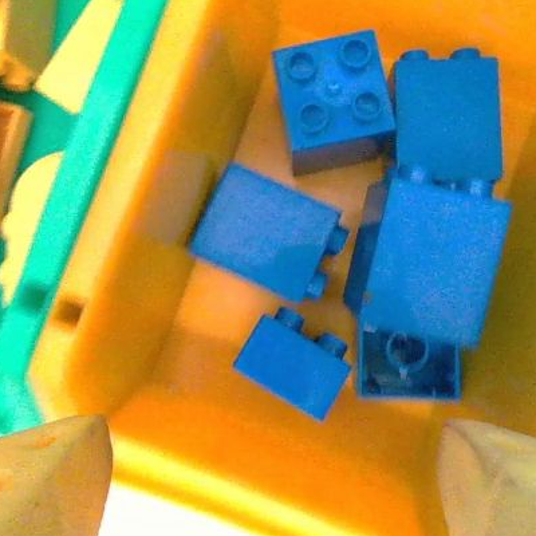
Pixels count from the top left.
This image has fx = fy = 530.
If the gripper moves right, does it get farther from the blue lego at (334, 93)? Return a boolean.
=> false
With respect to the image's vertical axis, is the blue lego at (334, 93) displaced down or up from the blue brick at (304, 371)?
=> up
